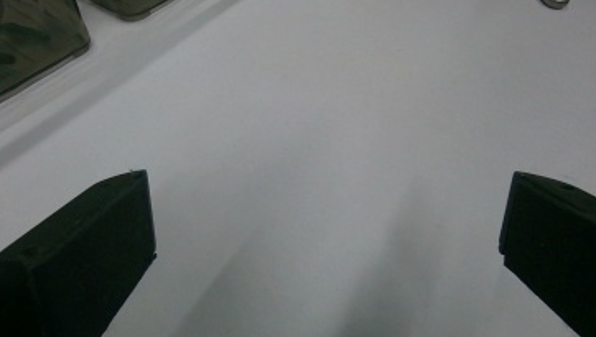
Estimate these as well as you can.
Operator: Seen from the camera, which is farther off, the point at x=176, y=35 or the point at x=35, y=140? Use a full sentence.
Robot: Depth comparison of the point at x=176, y=35 and the point at x=35, y=140: the farther is the point at x=176, y=35.
Operator: How far is the point at x=176, y=35 away from the point at x=575, y=257? Use a full sentence.
Robot: distance from the point at x=176, y=35 to the point at x=575, y=257 is roughly 19.8 centimetres
Operator: What's the range from the camera to the point at x=575, y=257? Use a full sentence.
Robot: From the lens, the point at x=575, y=257 is about 6.8 centimetres away.
